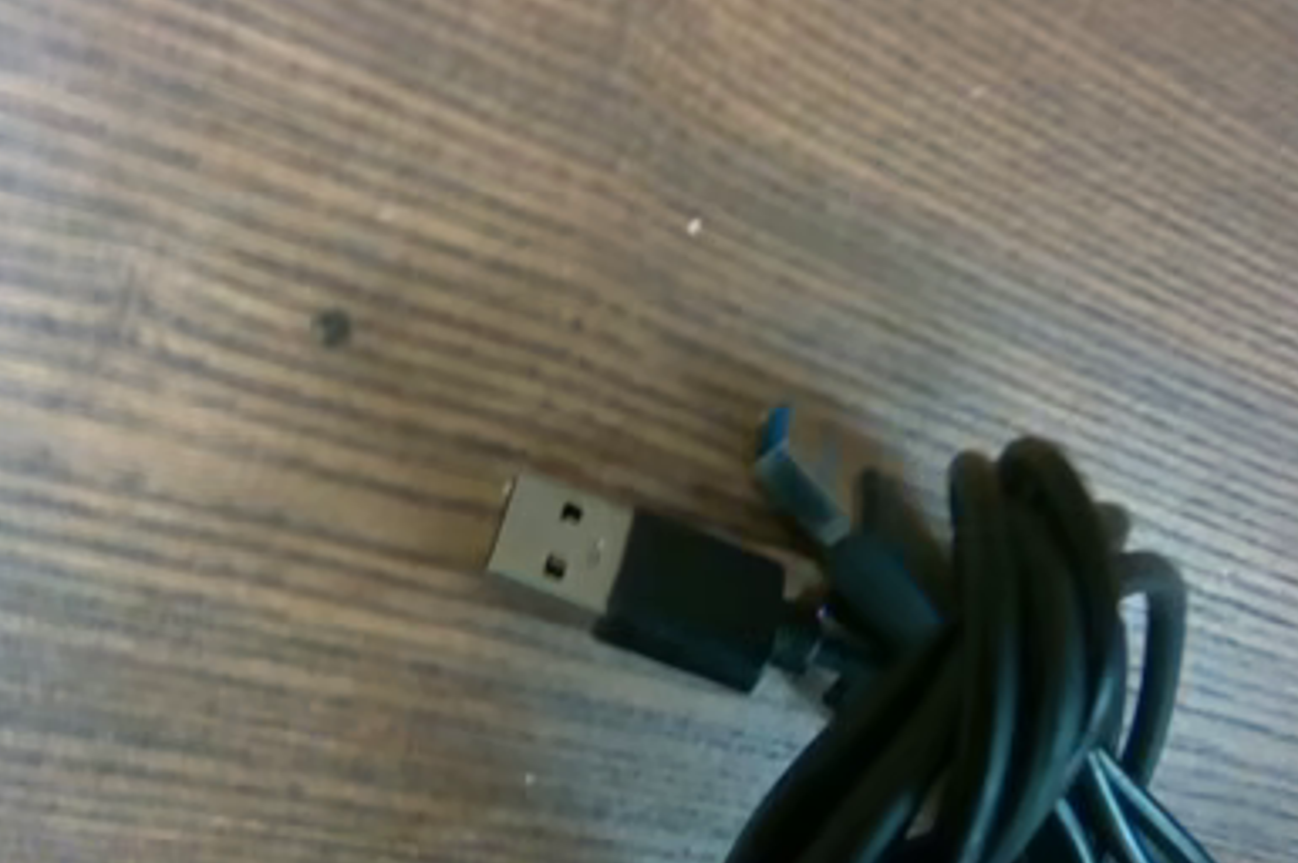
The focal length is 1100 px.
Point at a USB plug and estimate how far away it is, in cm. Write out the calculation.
Location: (675, 594)
Opposite edges: (498, 529), (777, 631)
Size in pixels = sqrt((777 - 498)^2 + (631 - 529)^2) = 297 px
Physical size: about 3.1 cm
Depth = focal length * physical size / size in pixels = 1100 * 3.1 / 297 = 11.5 cm
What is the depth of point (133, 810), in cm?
10.5
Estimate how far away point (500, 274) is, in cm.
10.7
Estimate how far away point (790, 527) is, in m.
0.124
